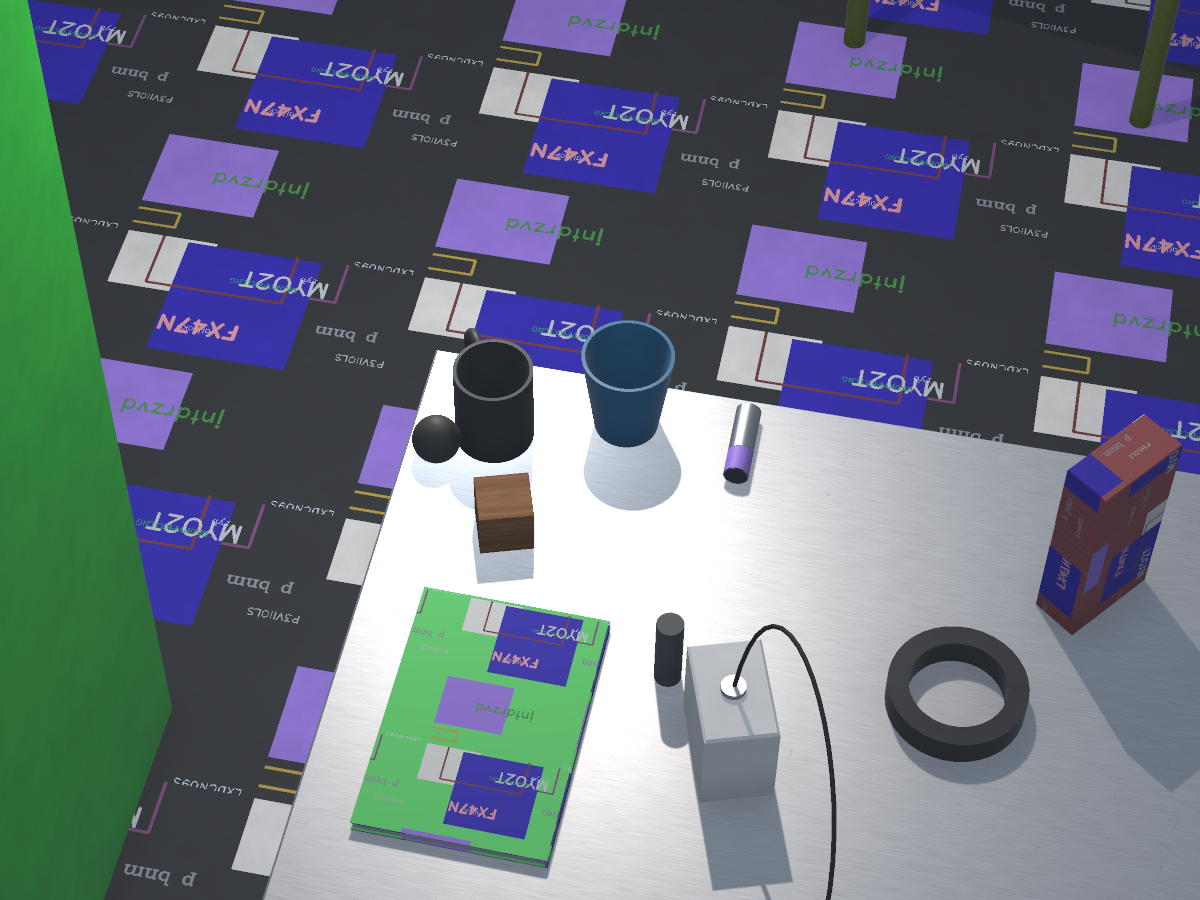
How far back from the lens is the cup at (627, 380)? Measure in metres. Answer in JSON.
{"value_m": 2.26}
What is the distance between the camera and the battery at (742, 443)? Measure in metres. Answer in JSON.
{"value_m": 2.23}
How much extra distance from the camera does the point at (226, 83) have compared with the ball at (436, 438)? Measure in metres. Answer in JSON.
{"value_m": 1.26}
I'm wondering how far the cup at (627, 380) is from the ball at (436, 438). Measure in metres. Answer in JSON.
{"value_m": 0.17}
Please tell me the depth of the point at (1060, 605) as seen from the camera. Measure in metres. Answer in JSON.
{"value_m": 2.13}
